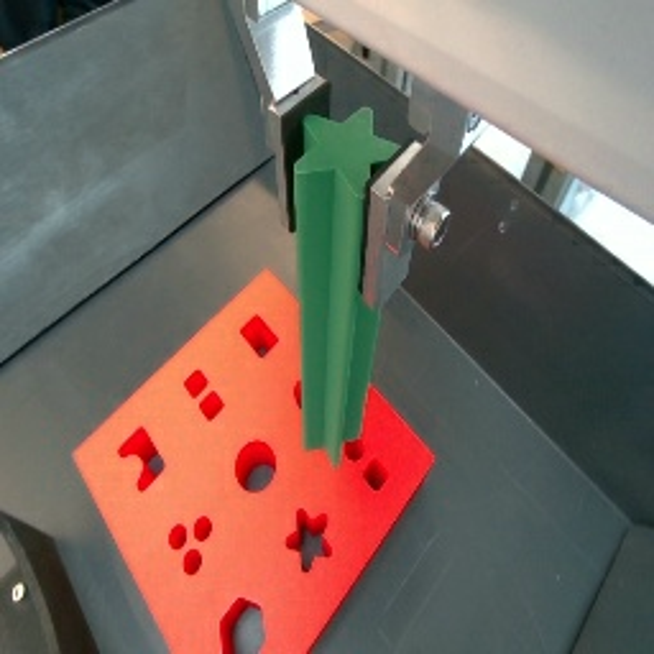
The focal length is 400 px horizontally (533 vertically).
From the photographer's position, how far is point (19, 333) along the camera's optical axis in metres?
0.439

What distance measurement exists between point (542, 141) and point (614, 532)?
16.50 inches

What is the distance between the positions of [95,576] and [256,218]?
34.8cm

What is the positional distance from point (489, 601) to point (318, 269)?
0.316 meters

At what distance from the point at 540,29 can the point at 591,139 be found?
0.051ft

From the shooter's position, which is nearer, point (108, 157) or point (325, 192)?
point (325, 192)

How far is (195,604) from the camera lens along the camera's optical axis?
0.300 meters

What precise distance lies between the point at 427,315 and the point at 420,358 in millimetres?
47

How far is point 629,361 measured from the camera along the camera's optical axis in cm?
31.0

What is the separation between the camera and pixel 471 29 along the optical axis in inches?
2.79

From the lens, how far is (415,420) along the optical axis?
415 mm

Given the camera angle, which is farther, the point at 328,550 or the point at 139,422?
the point at 139,422

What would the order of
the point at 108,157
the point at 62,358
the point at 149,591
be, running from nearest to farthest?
the point at 149,591
the point at 62,358
the point at 108,157

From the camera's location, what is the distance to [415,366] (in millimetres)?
441

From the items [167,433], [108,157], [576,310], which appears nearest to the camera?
[576,310]

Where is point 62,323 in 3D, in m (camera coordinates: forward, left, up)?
(0.460, 0.299, 0.003)

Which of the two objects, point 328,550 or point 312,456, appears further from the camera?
point 312,456

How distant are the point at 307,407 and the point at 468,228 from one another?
246 millimetres

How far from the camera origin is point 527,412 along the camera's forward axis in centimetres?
41.5

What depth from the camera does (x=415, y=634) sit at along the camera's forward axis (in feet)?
1.098

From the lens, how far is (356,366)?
0.582ft

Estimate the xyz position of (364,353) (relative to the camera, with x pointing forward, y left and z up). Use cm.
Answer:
(17.3, -1.9, -0.9)

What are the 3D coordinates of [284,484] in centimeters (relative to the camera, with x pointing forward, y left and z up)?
(33.8, 3.0, -10.0)
